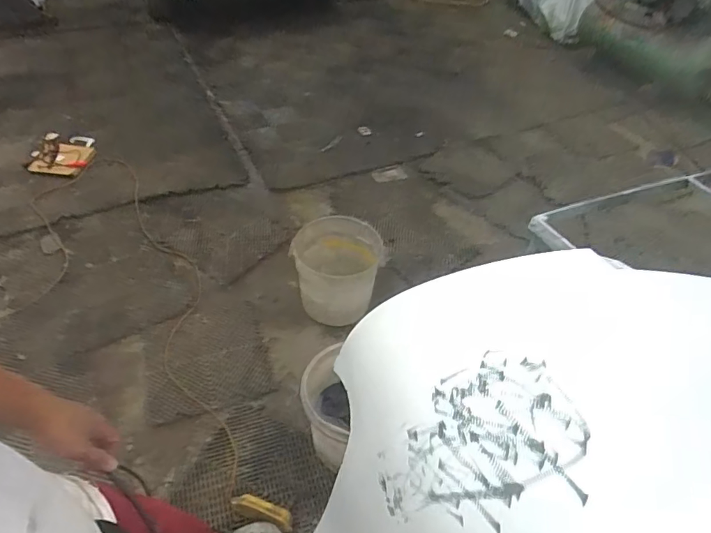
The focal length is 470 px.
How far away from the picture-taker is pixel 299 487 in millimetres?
1353

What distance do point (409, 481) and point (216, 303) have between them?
4.559 feet

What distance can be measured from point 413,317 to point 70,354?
1445 mm

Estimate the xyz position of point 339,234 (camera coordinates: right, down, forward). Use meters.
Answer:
(-0.063, -0.122, 1.802)

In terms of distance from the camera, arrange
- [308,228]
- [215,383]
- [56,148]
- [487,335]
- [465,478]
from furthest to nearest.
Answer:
[56,148], [308,228], [215,383], [487,335], [465,478]

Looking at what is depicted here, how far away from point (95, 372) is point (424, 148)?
1.940 metres

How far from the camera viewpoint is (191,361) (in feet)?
5.284

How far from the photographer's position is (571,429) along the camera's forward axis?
467 millimetres

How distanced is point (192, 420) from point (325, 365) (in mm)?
500

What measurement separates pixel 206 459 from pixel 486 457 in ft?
3.746

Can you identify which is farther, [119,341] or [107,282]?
[107,282]

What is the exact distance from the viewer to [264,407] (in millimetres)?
1520

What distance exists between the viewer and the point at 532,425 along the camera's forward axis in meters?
0.481

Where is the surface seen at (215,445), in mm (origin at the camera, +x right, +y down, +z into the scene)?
(-429, 549, 1421)

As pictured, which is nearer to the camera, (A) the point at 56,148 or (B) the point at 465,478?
(B) the point at 465,478

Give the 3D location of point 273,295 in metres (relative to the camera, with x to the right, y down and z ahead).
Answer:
(-0.324, 0.114, 1.837)

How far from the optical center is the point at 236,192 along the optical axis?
2334 mm

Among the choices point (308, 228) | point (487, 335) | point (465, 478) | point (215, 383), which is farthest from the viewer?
point (308, 228)

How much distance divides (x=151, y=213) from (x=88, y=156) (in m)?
0.501

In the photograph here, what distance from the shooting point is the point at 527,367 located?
20.07 inches

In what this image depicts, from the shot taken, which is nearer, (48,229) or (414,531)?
(414,531)

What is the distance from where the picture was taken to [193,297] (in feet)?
5.987

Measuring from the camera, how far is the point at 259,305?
179.8cm
